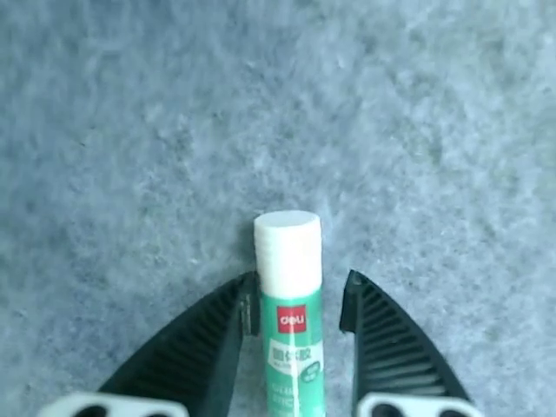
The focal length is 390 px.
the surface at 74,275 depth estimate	12.9 cm
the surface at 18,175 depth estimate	12.0 cm
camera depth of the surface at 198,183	12.3 cm
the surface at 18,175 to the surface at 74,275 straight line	3.6 cm
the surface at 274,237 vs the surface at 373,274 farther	the surface at 373,274
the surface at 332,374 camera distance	14.3 cm
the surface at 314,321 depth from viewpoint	11.5 cm
